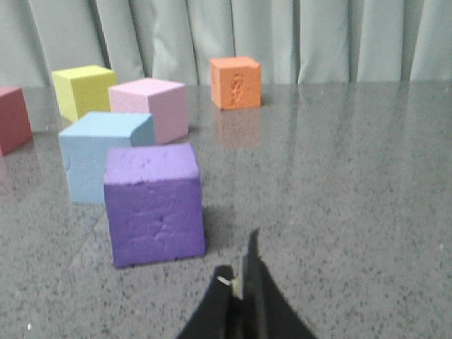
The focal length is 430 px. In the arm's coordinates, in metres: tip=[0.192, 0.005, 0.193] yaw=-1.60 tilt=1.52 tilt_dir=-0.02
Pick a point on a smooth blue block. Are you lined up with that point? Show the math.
Smooth blue block: pixel (86, 142)
Spot straight below the gripper: below the picture
Error right in the picture ≈ -0.122 m
Error up in the picture ≈ 0.229 m
Picture right, in the arm's axes = (cos(yaw), sin(yaw)) = (cos(-1.60), sin(-1.60)) = (-0.029, -1.000)
Picture up, in the arm's axes = (-sin(yaw), cos(yaw)) = (1.000, -0.029)
Move = error right × picture right + error up × picture up = -0.122 × (-0.029, -1.000) + 0.229 × (1.000, -0.029) = (0.233, 0.115) m
Target = tip + move = (0.192, 0.005) + (0.233, 0.115) = (0.425, 0.120) m
Length of the move = √(0.233² + 0.115²) = 0.260 m
Lined up (within 0.02 m)? 0.260 ≥ 0.02, so no
